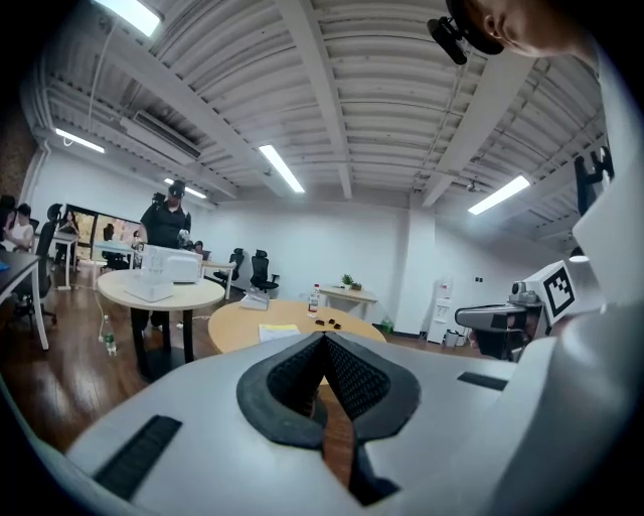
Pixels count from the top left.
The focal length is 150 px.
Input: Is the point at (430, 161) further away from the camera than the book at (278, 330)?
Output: Yes.
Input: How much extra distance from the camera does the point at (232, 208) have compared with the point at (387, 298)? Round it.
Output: Close to 1.1 meters.
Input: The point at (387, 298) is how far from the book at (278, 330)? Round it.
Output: 2.9 meters or so.
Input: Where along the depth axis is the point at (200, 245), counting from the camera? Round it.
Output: I'd estimate 3.1 meters.
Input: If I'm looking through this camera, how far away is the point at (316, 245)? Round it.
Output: It's roughly 3.4 meters from the lens.
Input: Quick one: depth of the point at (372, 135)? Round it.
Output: The camera is 1.7 meters from the point at (372, 135).
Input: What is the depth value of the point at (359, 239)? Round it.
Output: The depth is 3.2 meters.
